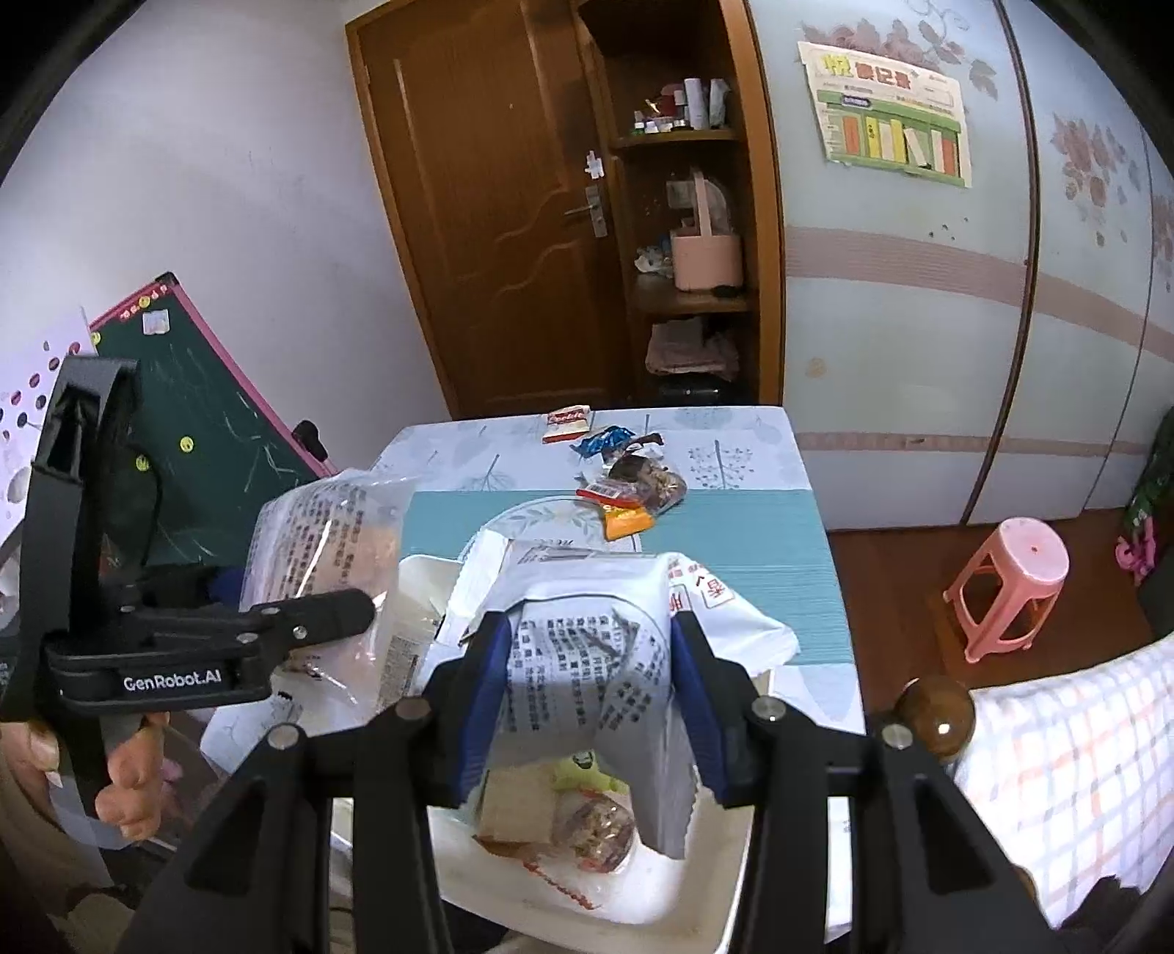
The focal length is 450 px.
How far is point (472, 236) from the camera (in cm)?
141.8
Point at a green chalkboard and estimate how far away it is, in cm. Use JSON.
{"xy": [210, 442], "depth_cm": 62.4}
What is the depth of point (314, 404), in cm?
116.9
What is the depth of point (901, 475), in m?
1.079
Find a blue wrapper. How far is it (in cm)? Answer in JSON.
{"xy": [609, 439], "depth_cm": 60.4}
